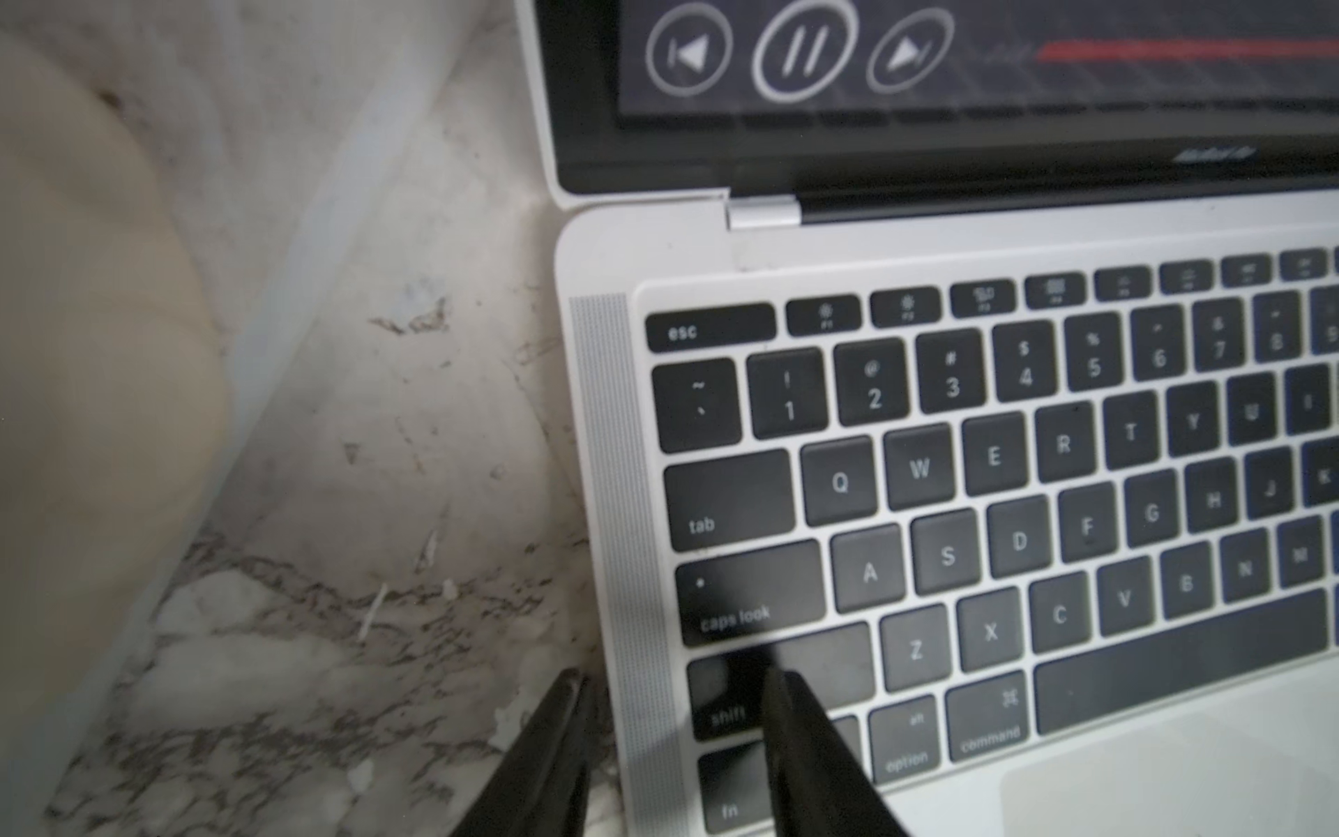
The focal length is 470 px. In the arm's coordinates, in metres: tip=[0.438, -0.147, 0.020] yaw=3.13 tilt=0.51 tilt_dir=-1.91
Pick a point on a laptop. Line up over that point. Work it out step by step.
Laptop: at (946, 254)
Going straight down, the gripper lands at: (676, 692)
Offset right in the image ≈ 0.059 m
Offset up in the image ≈ 0.085 m
Image right, in the arm's axes = (cos(yaw), sin(yaw)) = (cos(3.13), sin(3.13)) = (-1.000, 0.012)
Image up, in the arm's axes = (-sin(yaw), cos(yaw)) = (-0.012, -1.000)
Move = offset right × image right + offset up × image up = 0.059 × (-1.000, 0.012) + 0.085 × (-0.012, -1.000) = (-0.060, -0.084) m
New position = tip + move = (0.438, -0.147) + (-0.060, -0.084) = (0.378, -0.231) m
Length of the move = √((-0.060)² + (-0.084)²) = 0.103 m
Lined up before the move (within 0.02 m)? 0.103 ≥ 0.02, so no
